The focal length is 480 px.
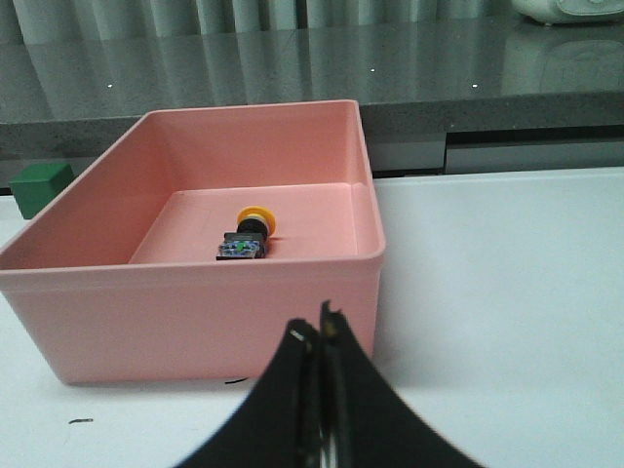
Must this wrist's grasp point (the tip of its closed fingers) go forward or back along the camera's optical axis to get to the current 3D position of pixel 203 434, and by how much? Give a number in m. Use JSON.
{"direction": "forward", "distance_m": 0.180}

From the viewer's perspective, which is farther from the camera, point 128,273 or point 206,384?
point 206,384

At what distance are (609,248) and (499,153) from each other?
0.605ft

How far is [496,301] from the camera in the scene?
1.257 ft

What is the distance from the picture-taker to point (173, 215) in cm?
53.8

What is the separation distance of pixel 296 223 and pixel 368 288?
0.233 meters

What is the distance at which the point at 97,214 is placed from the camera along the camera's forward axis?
412mm

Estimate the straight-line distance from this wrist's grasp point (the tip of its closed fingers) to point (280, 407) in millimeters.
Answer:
41

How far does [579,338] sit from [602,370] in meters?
0.029

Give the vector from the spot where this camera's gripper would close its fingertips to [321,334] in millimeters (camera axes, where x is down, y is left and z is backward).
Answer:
(-8, 0, 14)

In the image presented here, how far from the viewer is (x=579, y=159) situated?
579mm

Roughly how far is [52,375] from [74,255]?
0.088 metres

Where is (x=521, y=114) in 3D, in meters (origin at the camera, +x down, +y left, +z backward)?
(-0.121, -0.237, -0.541)

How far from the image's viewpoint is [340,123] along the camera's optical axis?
0.544 m

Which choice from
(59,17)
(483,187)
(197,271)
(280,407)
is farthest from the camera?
(59,17)

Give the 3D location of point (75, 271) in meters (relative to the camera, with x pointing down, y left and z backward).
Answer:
(0.028, 0.134, -0.277)

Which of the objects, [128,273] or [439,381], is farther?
[439,381]

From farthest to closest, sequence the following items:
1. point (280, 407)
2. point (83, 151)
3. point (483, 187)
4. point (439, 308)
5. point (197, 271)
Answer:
point (83, 151) → point (483, 187) → point (439, 308) → point (197, 271) → point (280, 407)

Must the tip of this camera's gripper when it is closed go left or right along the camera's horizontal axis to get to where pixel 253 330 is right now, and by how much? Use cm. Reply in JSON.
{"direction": "left", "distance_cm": 3.8}

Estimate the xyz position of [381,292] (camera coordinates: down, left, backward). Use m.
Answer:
(0.058, -0.061, -0.402)

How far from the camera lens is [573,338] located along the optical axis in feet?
1.126

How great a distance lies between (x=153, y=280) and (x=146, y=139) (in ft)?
0.949

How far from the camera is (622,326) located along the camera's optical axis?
13.79 inches

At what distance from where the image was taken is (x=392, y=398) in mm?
79

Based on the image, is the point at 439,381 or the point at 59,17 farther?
the point at 59,17

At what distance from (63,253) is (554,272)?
39.4cm

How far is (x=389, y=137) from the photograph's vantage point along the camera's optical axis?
1.881 feet
